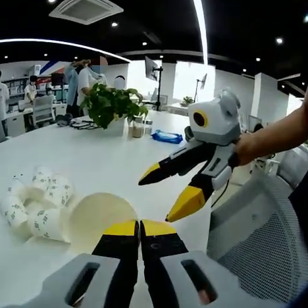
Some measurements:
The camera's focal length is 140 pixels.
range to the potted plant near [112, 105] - 670 mm
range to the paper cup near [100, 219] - 109 mm
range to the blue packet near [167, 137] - 791 mm
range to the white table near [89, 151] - 567 mm
